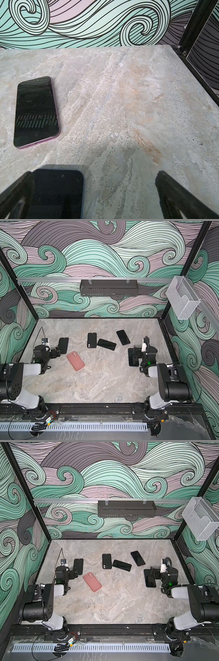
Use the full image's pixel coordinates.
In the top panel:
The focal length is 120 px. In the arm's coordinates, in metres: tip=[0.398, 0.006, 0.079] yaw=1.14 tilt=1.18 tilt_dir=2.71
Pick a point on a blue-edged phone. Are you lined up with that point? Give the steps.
Blue-edged phone: pixel (57, 191)
Going straight down, the gripper lands at: (92, 194)
Offset right in the picture ≈ -0.041 m
Offset up in the picture ≈ 0.002 m
Picture right, in the arm's axes = (cos(yaw), sin(yaw)) = (cos(1.14), sin(1.14)) = (0.418, 0.909)
Picture up, in the arm's axes = (-sin(yaw), cos(yaw)) = (-0.909, 0.418)
Move = offset right × picture right + offset up × picture up = -0.041 × (0.418, 0.909) + 0.002 × (-0.909, 0.418) = (-0.019, -0.036) m
Goal = tip + move = (0.398, 0.006) + (-0.019, -0.036) = (0.379, -0.030) m
Length of the move = √((-0.019)² + (-0.036)²) = 0.041 m
Lined up (within 0.02 m)? 0.041 ≥ 0.02, so no
